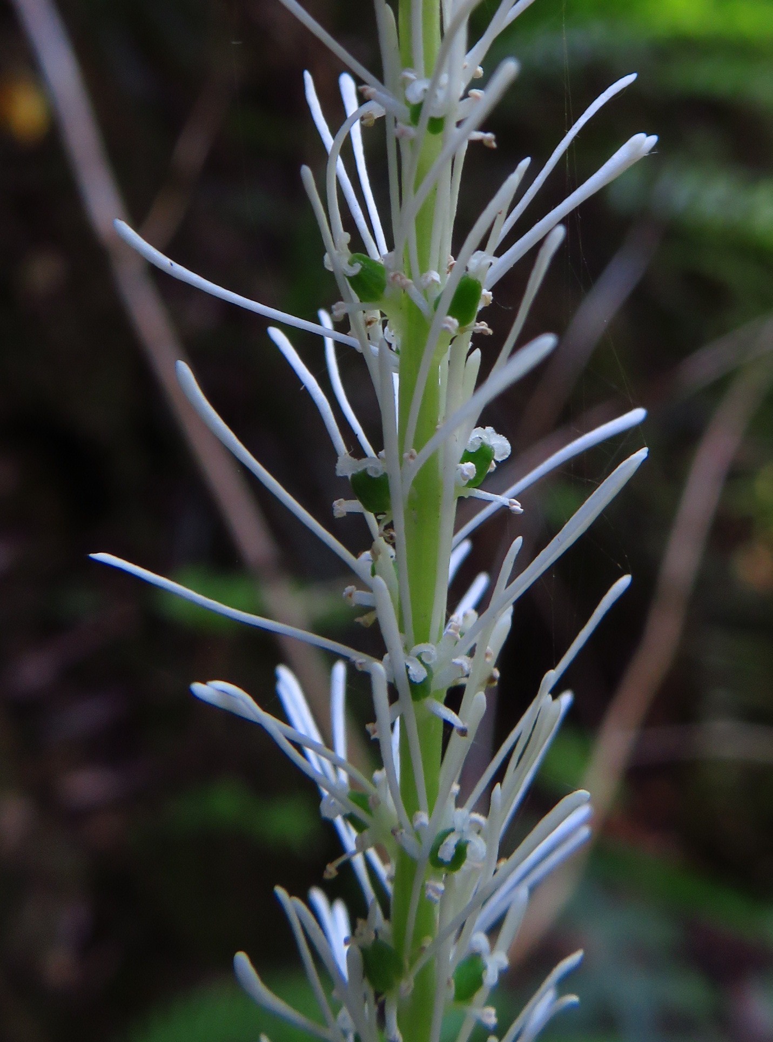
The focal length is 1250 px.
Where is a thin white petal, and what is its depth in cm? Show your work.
Location: (230, 612)
Opposite edges: (88, 556), (368, 661)
Size in pixels = sqrt((368 - 88)^2 + (661 - 556)^2) = 299 px
Physical size ≈ 1.2 cm
Distance from the camera = focal length * physical size / size in pixels = 1250 * 1.2 / 299 = 5.0 cm
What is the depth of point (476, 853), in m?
0.05
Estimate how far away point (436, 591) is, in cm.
5.0
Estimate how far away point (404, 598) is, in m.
0.05
